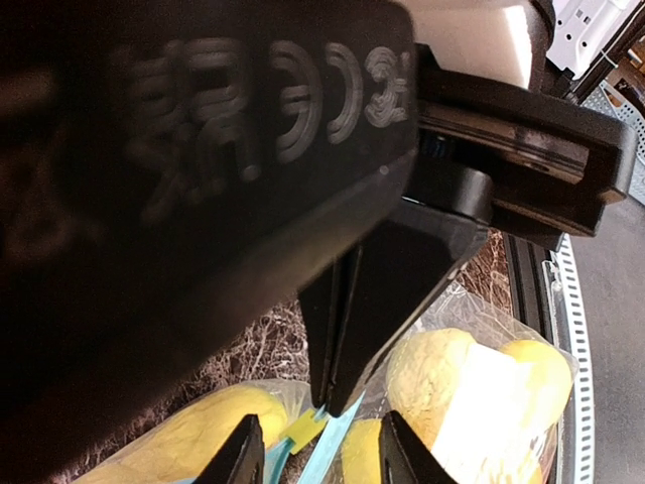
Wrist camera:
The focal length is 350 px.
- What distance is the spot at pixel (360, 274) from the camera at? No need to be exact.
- 8 cm
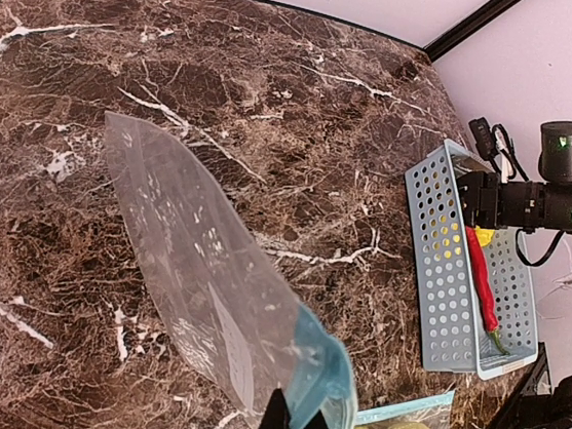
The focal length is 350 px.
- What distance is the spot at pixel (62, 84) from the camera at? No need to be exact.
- 26 cm
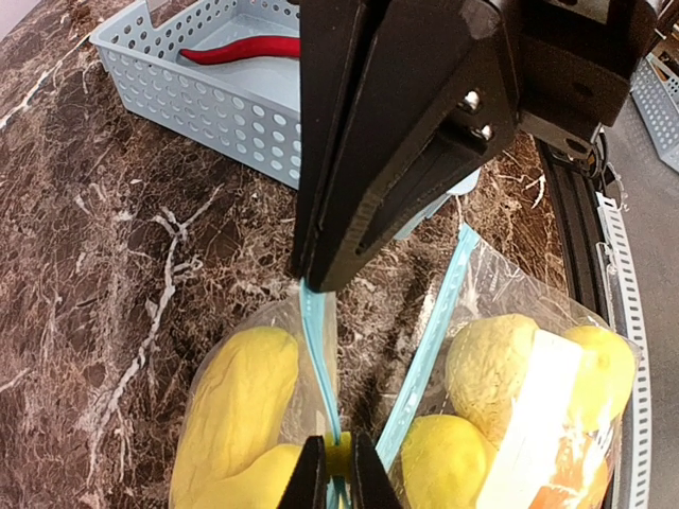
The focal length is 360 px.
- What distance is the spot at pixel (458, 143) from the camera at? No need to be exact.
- 10 cm
